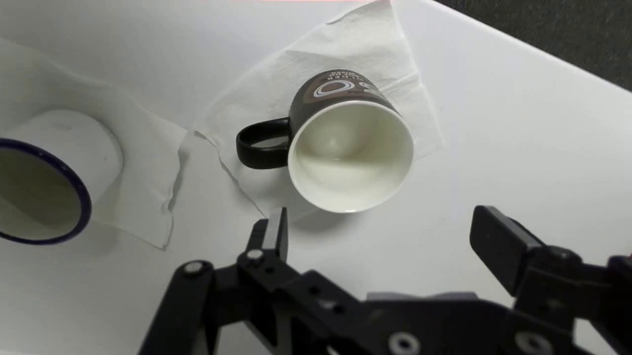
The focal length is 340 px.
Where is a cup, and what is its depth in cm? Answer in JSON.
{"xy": [74, 143], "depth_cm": 26.0}
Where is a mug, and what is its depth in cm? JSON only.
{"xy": [341, 91], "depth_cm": 23.2}
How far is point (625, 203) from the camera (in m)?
0.39
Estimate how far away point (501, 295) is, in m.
0.46
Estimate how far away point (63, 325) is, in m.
0.44
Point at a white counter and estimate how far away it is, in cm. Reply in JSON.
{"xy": [494, 172], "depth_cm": 35.8}
